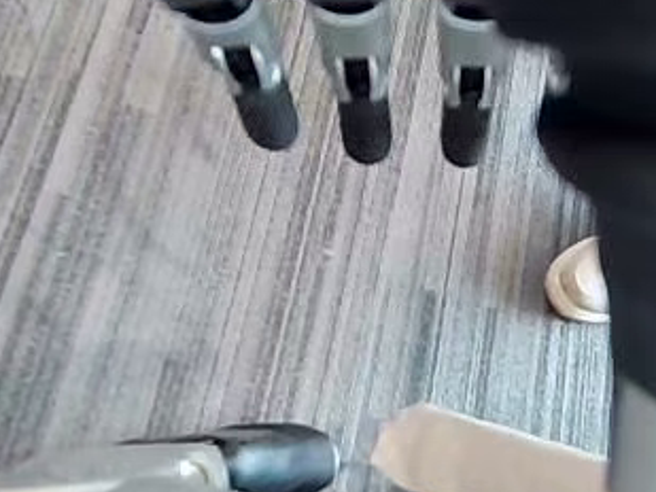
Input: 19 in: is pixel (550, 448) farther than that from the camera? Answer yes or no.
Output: no
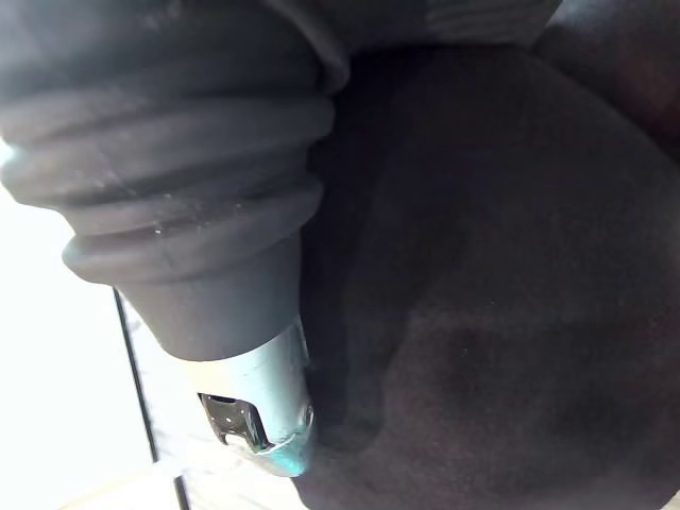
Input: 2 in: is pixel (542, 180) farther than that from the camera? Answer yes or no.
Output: yes
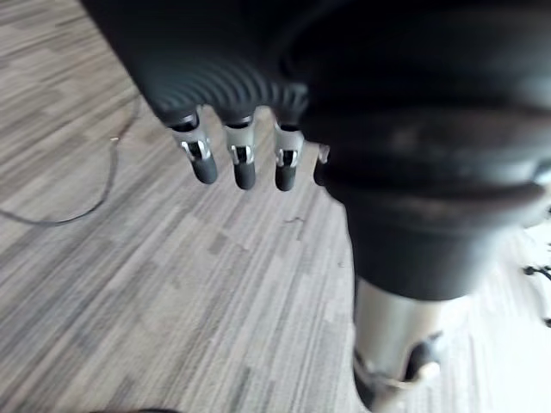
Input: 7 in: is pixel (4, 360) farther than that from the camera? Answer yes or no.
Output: yes
